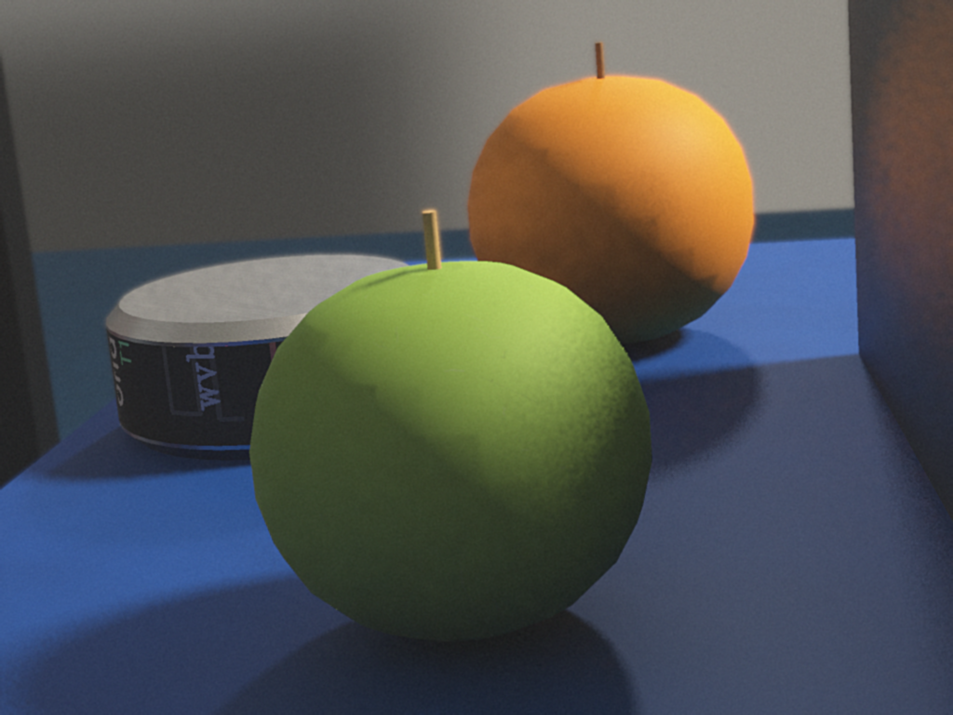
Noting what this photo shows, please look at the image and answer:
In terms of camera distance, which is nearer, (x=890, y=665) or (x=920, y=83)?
(x=890, y=665)

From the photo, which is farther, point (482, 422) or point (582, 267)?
point (582, 267)

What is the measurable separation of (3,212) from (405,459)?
4.796 feet

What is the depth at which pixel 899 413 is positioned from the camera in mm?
411

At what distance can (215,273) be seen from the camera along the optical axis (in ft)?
1.579

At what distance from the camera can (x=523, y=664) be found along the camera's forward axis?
30.3 centimetres

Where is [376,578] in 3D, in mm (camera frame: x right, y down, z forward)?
(-16, 36, 289)

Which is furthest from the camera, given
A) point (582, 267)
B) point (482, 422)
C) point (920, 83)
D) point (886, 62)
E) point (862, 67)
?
point (582, 267)

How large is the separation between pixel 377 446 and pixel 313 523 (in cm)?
1.9

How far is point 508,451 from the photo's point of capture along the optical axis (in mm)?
282

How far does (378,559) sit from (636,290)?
0.203 meters

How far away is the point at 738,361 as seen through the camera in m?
0.479

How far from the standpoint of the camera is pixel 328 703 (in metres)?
0.295

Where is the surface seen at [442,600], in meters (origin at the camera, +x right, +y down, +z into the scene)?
(-0.006, 0.040, 0.290)

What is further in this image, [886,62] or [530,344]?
[886,62]

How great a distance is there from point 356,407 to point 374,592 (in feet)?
0.104

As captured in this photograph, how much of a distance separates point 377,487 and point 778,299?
0.940 ft

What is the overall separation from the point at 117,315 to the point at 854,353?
7.74 inches

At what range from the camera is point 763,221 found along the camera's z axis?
4.624 meters

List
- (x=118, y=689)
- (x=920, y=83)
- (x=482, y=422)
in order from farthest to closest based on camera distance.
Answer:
(x=920, y=83) → (x=118, y=689) → (x=482, y=422)

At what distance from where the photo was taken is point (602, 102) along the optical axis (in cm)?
47.7

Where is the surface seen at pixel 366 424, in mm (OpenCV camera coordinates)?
(-18, 11, 284)

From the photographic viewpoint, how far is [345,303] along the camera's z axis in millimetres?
302
